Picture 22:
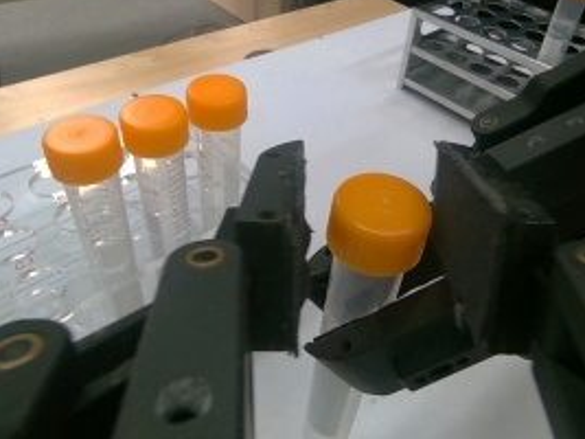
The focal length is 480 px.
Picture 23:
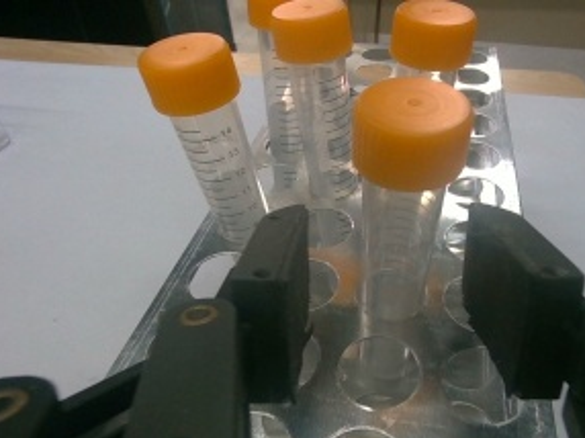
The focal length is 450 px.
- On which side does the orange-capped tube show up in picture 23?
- Right
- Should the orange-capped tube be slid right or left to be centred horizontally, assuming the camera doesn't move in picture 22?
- Right
